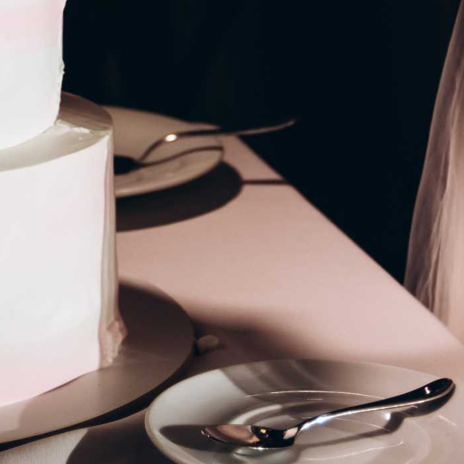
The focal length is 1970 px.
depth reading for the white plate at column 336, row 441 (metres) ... 0.91
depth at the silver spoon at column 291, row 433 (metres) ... 0.90
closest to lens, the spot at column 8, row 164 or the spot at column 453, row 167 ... spot at column 8, row 164
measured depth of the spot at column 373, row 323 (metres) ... 1.07
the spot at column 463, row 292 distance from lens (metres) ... 1.16
